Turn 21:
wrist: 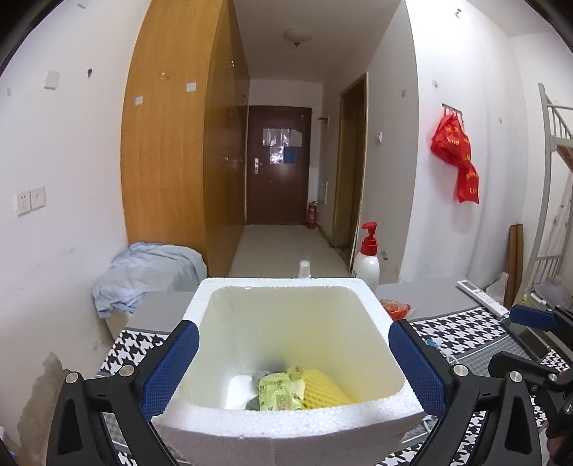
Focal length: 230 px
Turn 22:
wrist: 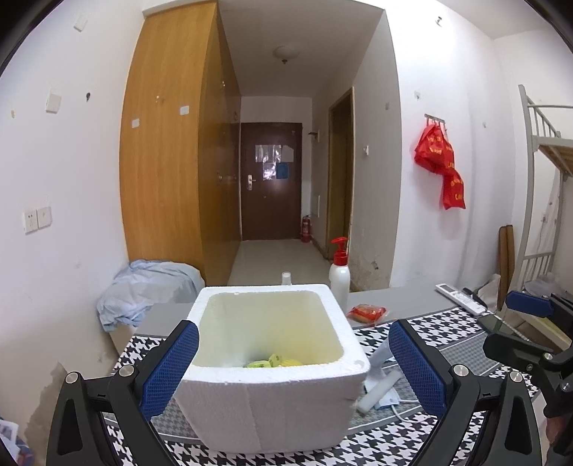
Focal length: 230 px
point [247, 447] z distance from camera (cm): 17.7
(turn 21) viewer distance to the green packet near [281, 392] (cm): 19.0
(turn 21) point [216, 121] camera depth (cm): 145.1
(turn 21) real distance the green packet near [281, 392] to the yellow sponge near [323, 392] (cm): 4.4
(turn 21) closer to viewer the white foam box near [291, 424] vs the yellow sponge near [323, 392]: white foam box
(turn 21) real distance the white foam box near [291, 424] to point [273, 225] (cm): 391.1
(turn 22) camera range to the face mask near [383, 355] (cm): 30.0
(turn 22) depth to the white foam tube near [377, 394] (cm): 26.0
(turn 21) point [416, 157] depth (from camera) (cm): 121.1
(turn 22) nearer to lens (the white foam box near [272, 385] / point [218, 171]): white foam box near [272, 385]
